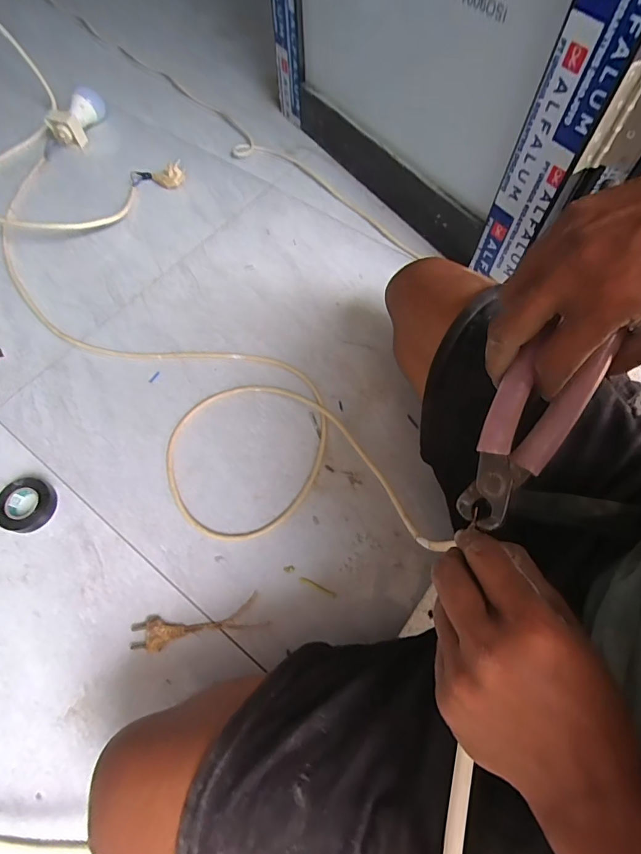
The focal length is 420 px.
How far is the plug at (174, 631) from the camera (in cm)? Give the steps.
Edge pixels: (133, 649), (258, 623)
True size ≈ 14.0 cm
Size in the image = √((258 - 133)² + (649 - 623)²) = 128 px
Depth = focal length × true size / size in the image = 420 × 14.0 / 128 = 45.9 cm
